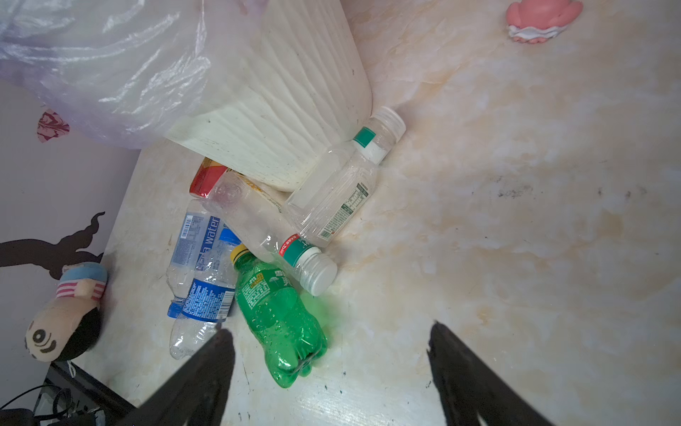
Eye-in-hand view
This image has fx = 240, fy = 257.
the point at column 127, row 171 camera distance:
0.710 m
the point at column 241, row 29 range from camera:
0.155 m
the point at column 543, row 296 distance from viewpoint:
0.193 m
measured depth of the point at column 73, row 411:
0.435 m
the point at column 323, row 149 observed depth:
0.283 m
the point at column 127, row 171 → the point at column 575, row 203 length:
0.964 m
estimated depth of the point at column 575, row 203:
0.201 m
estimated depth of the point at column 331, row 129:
0.270 m
